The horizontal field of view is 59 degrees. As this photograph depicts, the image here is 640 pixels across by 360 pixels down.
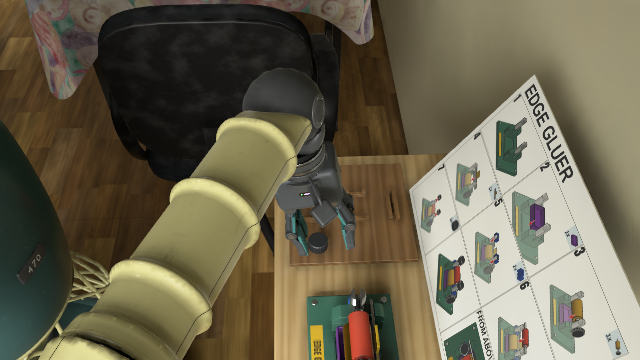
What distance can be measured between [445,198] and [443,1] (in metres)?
0.881

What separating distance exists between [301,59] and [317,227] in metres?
0.366

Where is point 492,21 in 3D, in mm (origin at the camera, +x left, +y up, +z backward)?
(-370, 340, -1219)

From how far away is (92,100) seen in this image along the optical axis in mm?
2351

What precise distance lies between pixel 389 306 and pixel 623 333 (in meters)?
0.345

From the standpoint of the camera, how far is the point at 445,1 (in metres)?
1.588

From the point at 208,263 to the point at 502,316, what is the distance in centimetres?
46.6

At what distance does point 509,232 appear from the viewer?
77.9 cm

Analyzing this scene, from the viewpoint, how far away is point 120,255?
187.0 cm

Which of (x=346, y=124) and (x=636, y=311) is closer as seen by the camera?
(x=636, y=311)

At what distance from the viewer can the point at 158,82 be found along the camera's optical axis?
1172 mm

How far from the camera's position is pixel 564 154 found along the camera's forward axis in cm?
73.6

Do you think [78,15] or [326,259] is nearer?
[326,259]

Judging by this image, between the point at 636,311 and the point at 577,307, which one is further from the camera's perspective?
the point at 577,307

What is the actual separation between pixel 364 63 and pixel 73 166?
50.19 inches

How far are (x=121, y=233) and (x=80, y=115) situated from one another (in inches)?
25.37

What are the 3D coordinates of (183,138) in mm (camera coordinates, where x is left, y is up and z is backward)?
(320, 97, -1332)

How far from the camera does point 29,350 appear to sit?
3.119ft

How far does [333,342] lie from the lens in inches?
32.43

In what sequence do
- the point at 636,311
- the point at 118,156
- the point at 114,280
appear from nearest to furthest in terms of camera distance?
the point at 114,280 → the point at 636,311 → the point at 118,156

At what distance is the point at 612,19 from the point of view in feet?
2.500

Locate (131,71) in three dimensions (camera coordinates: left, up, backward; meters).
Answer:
(0.378, 0.218, -1.142)

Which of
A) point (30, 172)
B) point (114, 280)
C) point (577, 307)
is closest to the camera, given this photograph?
point (114, 280)
